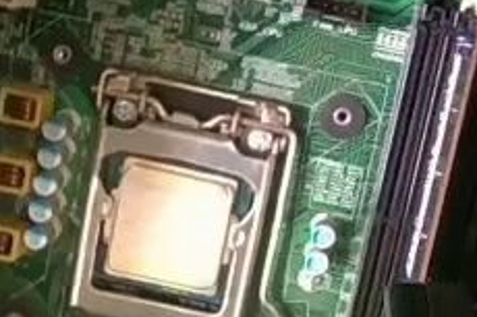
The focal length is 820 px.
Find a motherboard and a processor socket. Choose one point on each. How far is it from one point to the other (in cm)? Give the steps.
Motherboard: at (127, 129), depth ≈ 21.2 cm
Processor socket: at (191, 168), depth ≈ 21.3 cm
Difference across the image ≈ 1.9 cm
Depth difference = 21.3 - 21.2 = 0.1 cm
Total distance = √(difference across the image² + depth difference²) = √(1.9² + 0.1²) = 1.9 cm
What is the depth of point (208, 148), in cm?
21.1
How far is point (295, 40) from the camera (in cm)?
21.3
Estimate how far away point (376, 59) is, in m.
0.213
